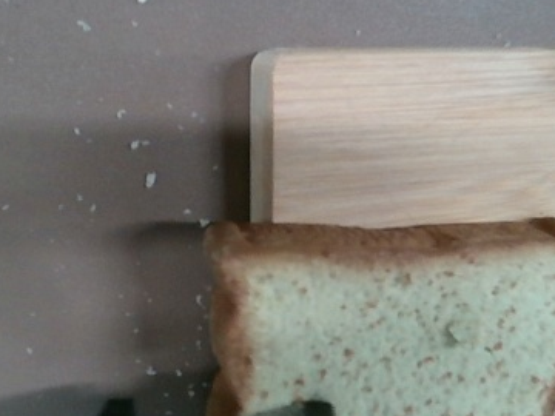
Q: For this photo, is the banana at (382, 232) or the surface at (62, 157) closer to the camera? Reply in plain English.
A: I don't see a banana.
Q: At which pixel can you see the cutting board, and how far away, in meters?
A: (504, 140), 0.174 m
